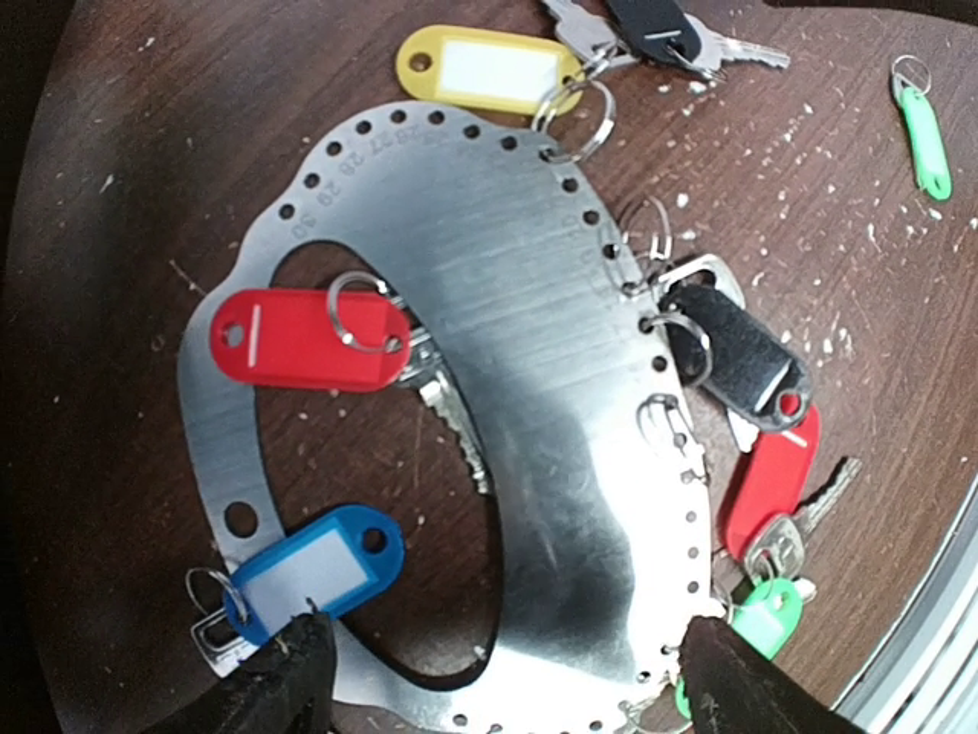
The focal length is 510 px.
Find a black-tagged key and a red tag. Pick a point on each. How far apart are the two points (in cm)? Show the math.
Black-tagged key: pixel (657, 31), depth ≈ 12.2 cm
Red tag: pixel (272, 337), depth ≈ 10.8 cm
Difference across the image ≈ 13.4 cm
Depth difference = 12.2 − 10.8 = 1.4 cm
Total distance = √(difference across the image² + depth difference²) = √(13.4² + 1.4²) = 13.5 cm
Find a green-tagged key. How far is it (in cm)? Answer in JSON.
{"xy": [769, 615], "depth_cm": 12.2}
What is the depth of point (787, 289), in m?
0.131
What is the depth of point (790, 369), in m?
0.119
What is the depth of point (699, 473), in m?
0.121
